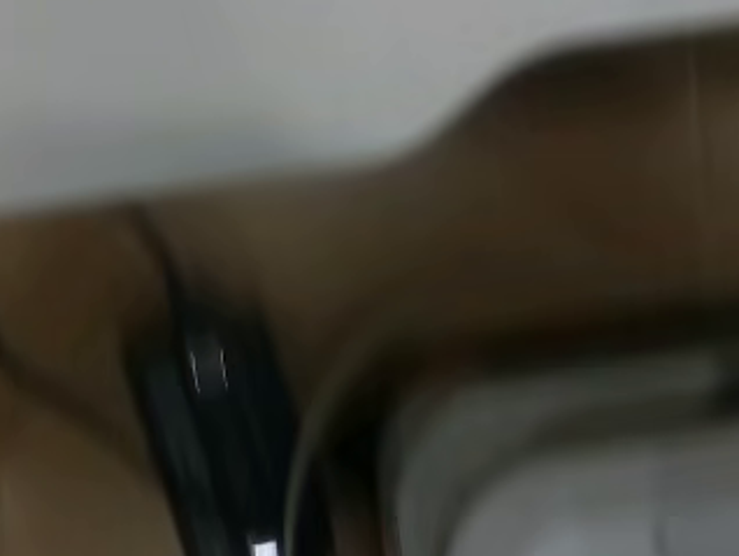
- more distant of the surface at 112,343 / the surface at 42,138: The surface at 112,343.
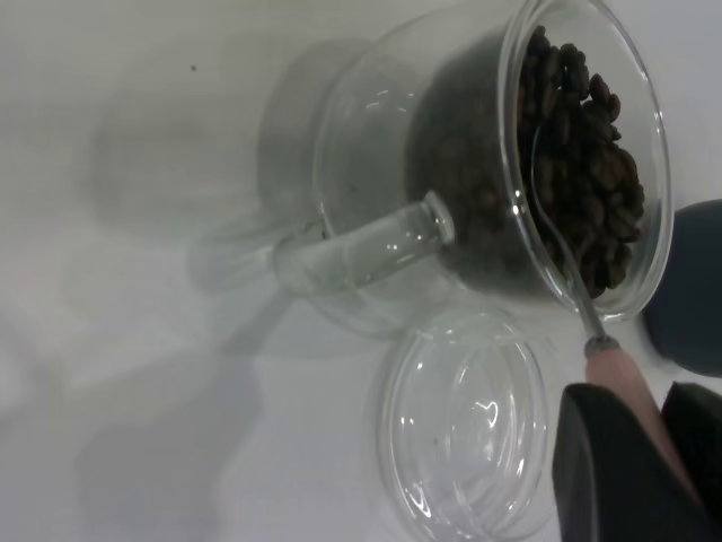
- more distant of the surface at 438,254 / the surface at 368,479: The surface at 368,479.
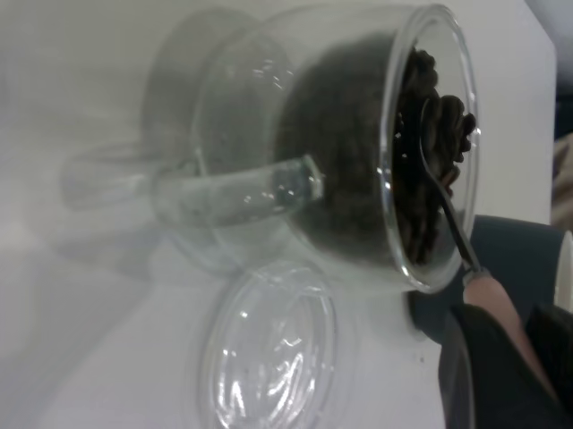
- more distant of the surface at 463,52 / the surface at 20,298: The surface at 463,52.
